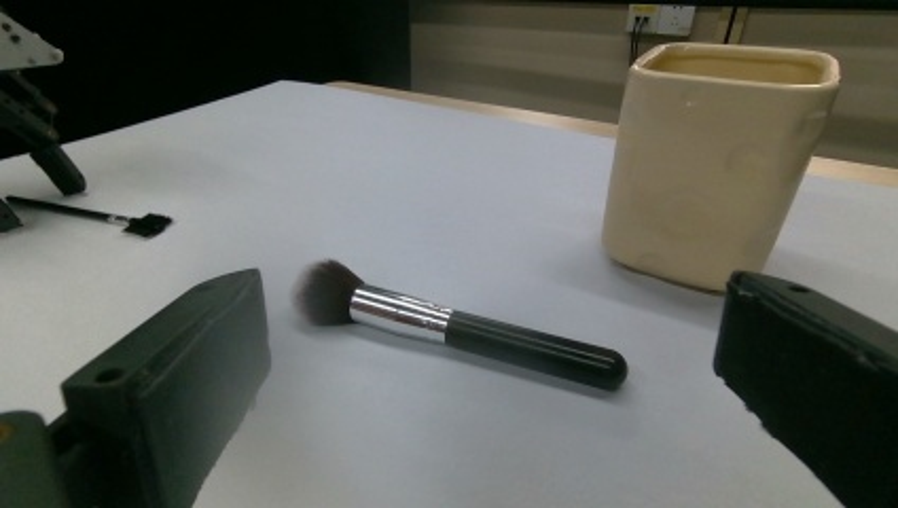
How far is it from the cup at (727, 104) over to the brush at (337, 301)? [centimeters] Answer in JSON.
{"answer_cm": 19.5}

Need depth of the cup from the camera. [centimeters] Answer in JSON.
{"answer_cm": 19.2}

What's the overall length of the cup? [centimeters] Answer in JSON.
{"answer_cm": 13.0}

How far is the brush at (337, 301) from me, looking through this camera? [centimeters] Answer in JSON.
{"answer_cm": 22.6}

